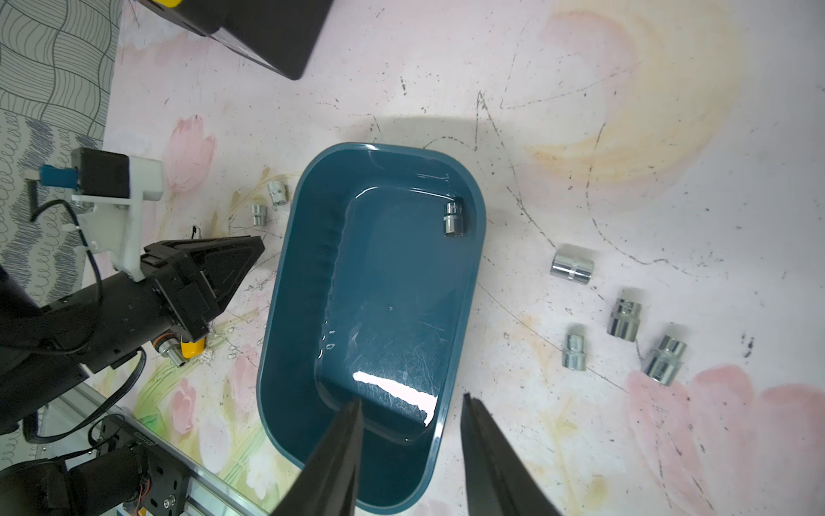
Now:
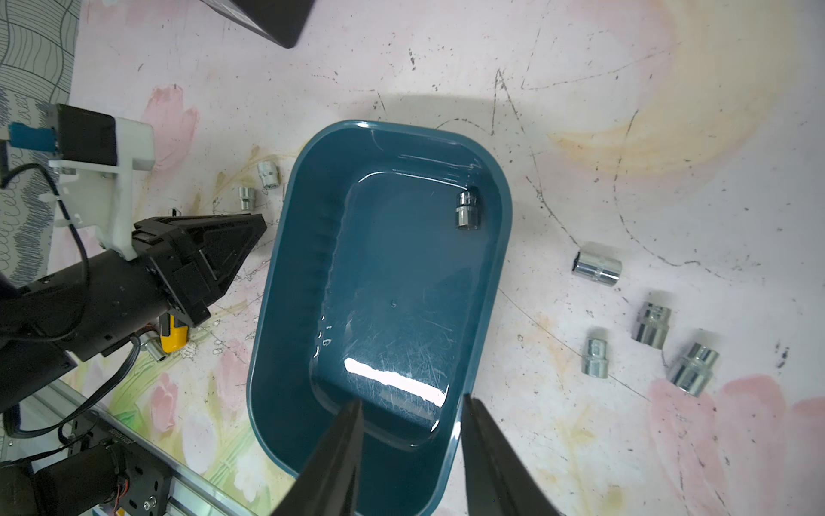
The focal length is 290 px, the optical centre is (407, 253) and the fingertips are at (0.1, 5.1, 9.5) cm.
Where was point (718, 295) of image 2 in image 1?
[686, 290]
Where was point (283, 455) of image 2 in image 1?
[293, 451]
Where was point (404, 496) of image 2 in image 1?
[399, 485]
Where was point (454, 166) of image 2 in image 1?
[442, 180]
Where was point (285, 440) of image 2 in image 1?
[296, 435]
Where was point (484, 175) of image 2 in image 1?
[466, 188]
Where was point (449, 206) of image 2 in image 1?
[438, 216]
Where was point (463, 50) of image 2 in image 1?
[448, 76]
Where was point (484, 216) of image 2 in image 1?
[469, 224]
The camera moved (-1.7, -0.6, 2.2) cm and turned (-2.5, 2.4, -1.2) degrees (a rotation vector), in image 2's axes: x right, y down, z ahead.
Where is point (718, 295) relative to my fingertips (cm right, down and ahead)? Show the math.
Match in image 1: (686, 290)
Lens distortion: small
With the camera's turn undone = (686, 290) rotated by (2.5, -2.4, 1.2) degrees = (662, 282)
Parallax in x = 662 - 718 = -56 px
Pixels from centre = 662 - 407 = 255 px
Depth = (focal length * move right - pixels from centre * move ahead) / parallax = (290 * (-1.7) - 255 * 2.2) / (-56) = (-493 - 561) / (-56) = -1054 / (-56) = 18.8 cm
Right of the camera ~ 20.3 cm
Down from the camera ~ 2.6 cm
Offset = (right, down, depth) - fingertips = (20.3, 2.6, 18.8) - (0.1, 5.1, 9.5) = (20.2, -2.5, 9.3) cm
Would the fingertips close on that exact spot? no
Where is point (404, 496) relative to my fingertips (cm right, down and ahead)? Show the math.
Match in image 1: (399, 485)
Lens distortion: small
With the camera's turn undone = (399, 485) rotated by (2.5, -2.4, 1.2) degrees = (383, 465)
Parallax in y = 465 - 496 = -31 px
Pixels from centre = 465 - 253 = 212 px
Depth = (focal length * move down - pixels from centre * move ahead) / parallax = (290 * (-0.6) - 212 * 2.2) / (-31) = (-174 - 466.4) / (-31) = -640.4 / (-31) = 20.7 cm
Right of the camera ~ -0.2 cm
Down from the camera ~ 16.3 cm
Offset = (right, down, depth) - fingertips = (-0.2, 16.3, 20.7) - (0.1, 5.1, 9.5) = (-0.3, 11.2, 11.2) cm
Would the fingertips close on that exact spot? no
